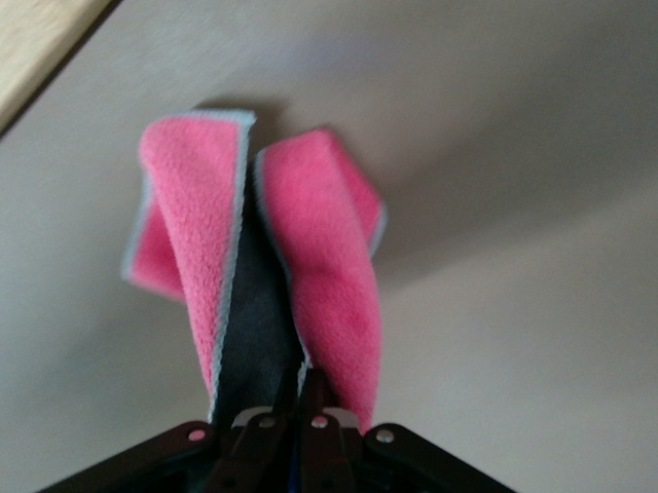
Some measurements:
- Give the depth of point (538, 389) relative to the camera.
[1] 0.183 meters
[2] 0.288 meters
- [2] 0.288 meters
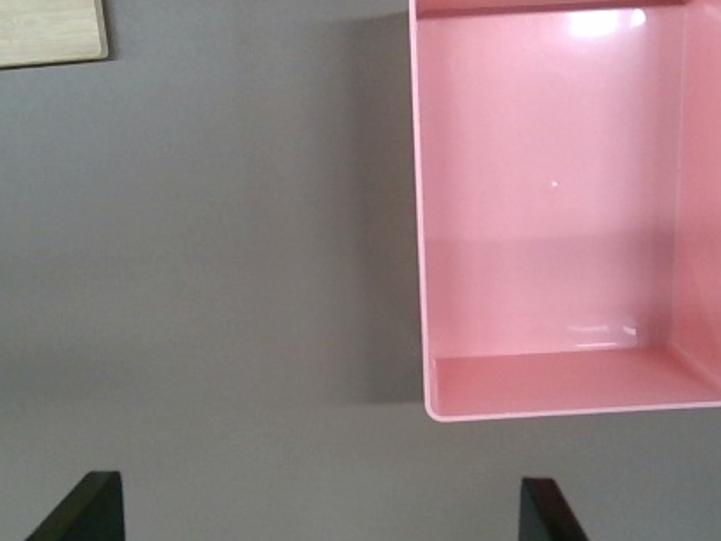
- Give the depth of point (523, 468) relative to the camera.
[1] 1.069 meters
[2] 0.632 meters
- [2] 0.632 meters
